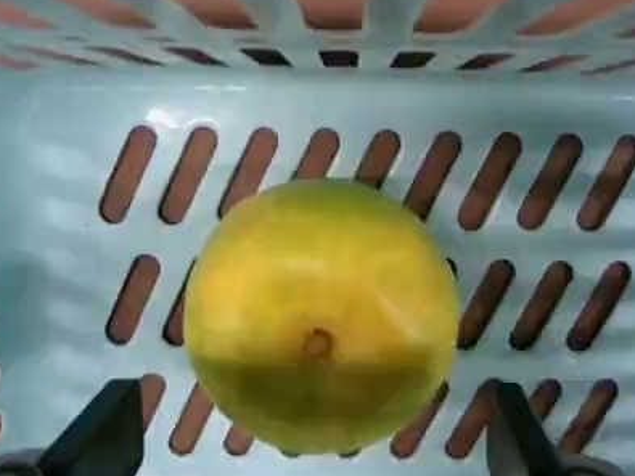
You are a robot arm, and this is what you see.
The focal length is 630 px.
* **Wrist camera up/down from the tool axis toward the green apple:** up
